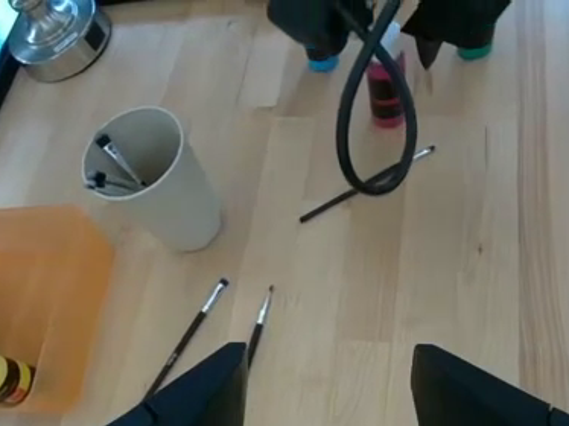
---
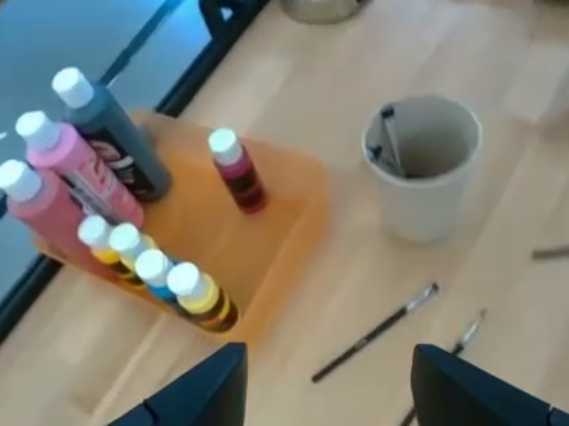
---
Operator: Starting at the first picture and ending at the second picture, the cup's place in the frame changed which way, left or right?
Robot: Right.
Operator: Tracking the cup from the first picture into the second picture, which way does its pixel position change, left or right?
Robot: Right.
